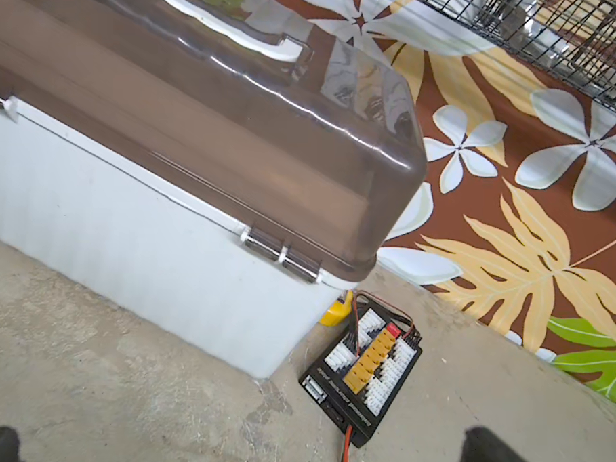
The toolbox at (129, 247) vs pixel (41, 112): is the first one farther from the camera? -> yes
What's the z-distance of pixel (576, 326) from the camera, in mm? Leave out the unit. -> 646
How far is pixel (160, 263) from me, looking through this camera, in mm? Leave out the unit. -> 311
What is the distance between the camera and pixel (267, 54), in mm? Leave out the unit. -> 262
